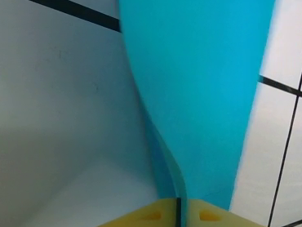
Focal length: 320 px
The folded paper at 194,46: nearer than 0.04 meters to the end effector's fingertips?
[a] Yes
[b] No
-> b
